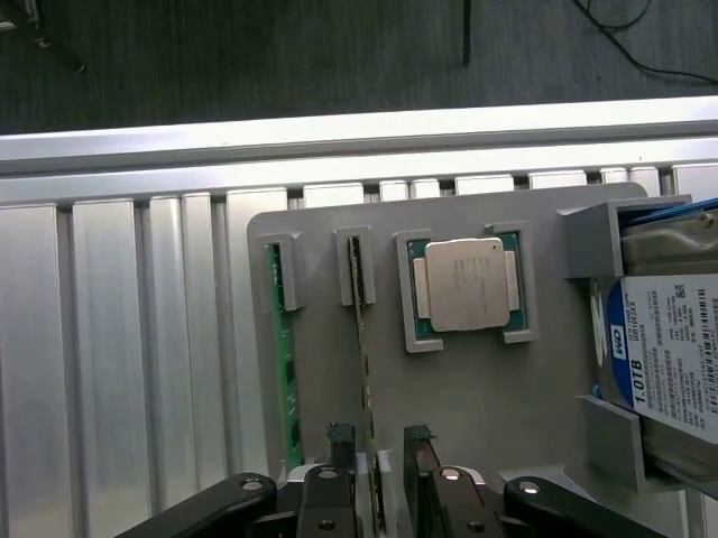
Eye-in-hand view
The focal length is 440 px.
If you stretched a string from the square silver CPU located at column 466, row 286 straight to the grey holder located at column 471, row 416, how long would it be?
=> Close to 6.7 centimeters.
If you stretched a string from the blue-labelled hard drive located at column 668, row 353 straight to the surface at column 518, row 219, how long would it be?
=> Close to 9.0 centimeters.
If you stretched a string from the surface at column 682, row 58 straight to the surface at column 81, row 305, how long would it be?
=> Close to 145.1 centimeters.
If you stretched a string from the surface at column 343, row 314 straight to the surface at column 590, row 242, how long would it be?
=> Close to 12.1 centimeters.
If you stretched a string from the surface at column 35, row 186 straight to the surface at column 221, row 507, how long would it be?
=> Close to 21.4 centimeters.
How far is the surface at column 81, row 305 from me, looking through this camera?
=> It's roughly 22.4 centimeters from the lens.
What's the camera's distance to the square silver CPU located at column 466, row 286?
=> It's about 20.9 centimeters away.
